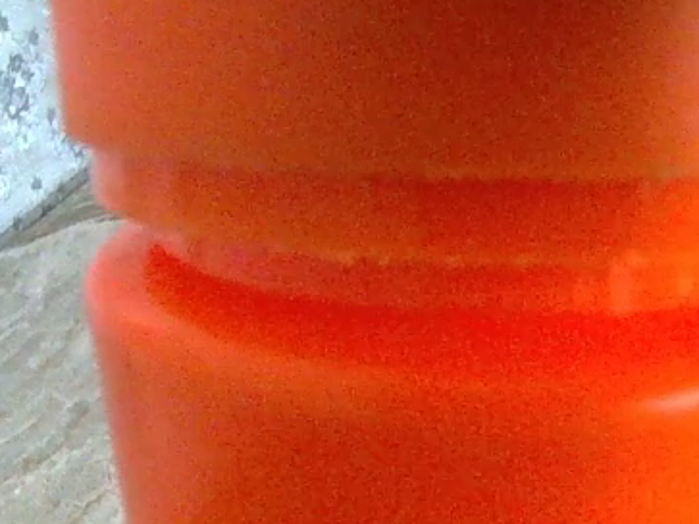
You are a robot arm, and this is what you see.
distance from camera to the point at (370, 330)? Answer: Approx. 4.6 cm.
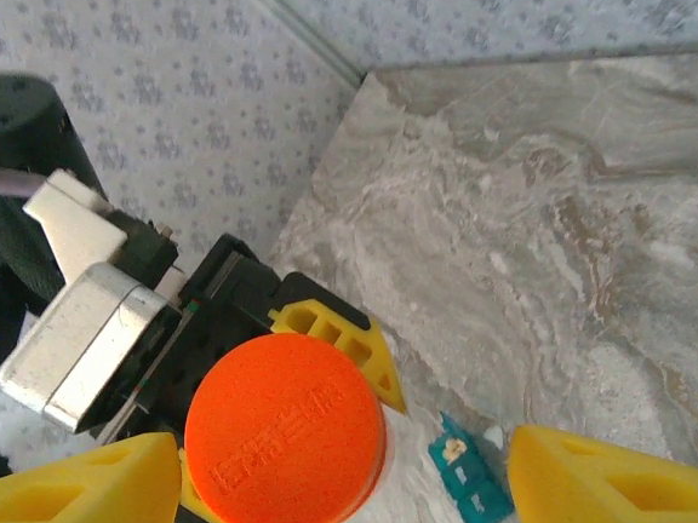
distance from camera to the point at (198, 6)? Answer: Approx. 73.4 cm.
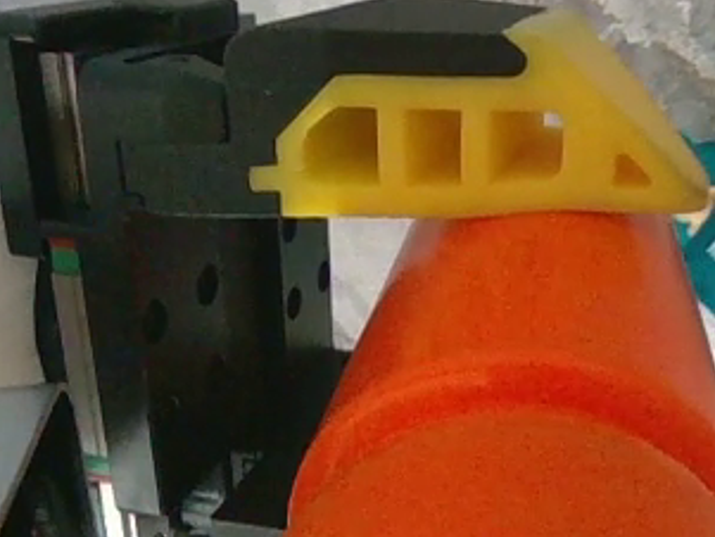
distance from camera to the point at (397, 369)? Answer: Approx. 10.1 cm.
